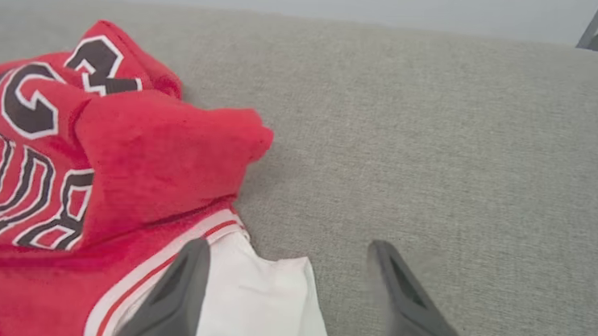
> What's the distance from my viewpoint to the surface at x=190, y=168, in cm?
Approximately 19.1 centimeters.
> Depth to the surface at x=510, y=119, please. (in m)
Approximately 0.285 meters.
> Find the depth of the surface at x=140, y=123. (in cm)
Approximately 17.5 centimeters.
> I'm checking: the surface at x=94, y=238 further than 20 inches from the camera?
No.
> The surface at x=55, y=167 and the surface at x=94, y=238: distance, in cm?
Approximately 4.3 centimeters.
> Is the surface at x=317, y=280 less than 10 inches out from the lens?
Yes.
